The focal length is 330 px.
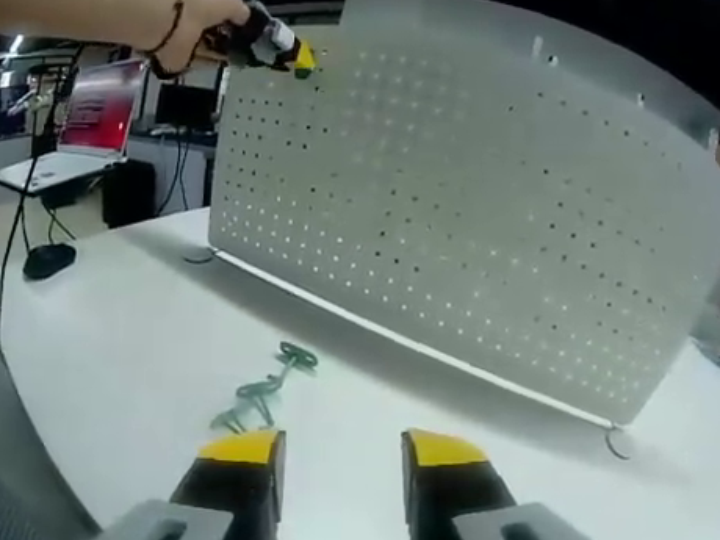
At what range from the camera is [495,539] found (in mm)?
44

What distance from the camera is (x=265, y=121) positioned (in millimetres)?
412

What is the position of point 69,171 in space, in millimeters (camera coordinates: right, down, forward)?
(-591, -210, 461)

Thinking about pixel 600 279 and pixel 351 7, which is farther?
pixel 351 7

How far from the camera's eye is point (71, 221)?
2132mm

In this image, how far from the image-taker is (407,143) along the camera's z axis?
0.35m

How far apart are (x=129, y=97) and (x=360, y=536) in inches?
33.48

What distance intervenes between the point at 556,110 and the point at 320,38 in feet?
0.96

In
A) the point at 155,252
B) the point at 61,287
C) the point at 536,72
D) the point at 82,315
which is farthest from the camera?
the point at 155,252

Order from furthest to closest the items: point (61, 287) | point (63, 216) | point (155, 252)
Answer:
point (63, 216) → point (155, 252) → point (61, 287)

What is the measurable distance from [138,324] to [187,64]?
282 mm

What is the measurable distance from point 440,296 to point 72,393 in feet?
1.33

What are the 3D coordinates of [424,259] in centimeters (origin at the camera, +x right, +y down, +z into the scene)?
(7.5, -1.3, 37.7)

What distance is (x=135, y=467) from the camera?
17.1cm

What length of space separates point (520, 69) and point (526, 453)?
39.7cm

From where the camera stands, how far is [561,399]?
0.35 meters

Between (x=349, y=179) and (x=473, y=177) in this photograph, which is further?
(x=349, y=179)

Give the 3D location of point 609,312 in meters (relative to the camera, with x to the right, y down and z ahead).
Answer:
(0.286, 0.046, 0.297)

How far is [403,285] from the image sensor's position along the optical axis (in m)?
0.40

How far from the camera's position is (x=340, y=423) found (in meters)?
0.28

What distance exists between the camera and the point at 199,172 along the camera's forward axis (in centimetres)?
206.4

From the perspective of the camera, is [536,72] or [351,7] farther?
[351,7]

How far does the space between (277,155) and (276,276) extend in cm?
17.5
